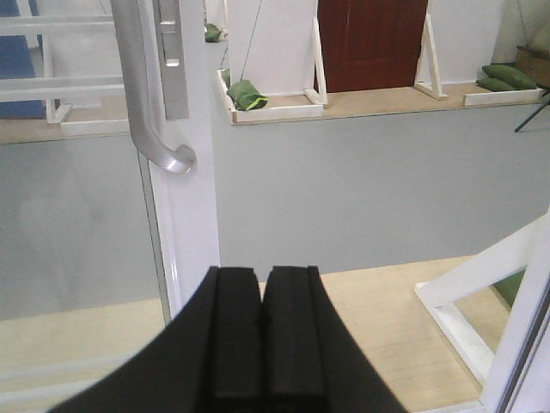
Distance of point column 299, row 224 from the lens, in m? about 1.737 m
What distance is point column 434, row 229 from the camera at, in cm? about 169.1 cm
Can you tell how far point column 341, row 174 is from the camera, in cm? about 211.9 cm
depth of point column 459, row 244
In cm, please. about 160.4 cm
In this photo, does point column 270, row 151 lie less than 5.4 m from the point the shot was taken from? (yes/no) yes
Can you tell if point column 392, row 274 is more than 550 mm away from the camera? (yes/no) yes
